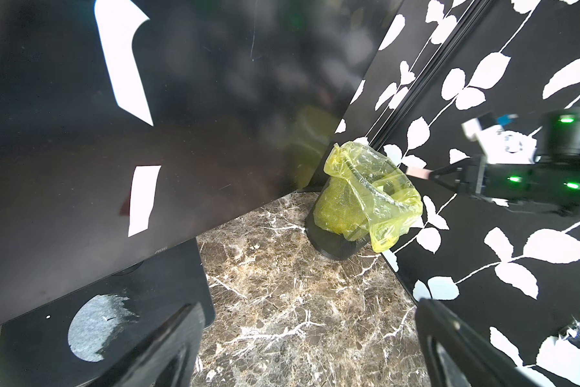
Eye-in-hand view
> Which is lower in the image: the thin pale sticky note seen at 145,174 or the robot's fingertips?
the robot's fingertips
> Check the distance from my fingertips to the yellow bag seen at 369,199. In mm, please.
429 mm
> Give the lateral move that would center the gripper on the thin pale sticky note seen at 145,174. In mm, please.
145 mm left
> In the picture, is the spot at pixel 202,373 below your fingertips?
yes
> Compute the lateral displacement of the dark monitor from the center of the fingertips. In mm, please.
82 mm left
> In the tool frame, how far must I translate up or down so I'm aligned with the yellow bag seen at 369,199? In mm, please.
158 mm down
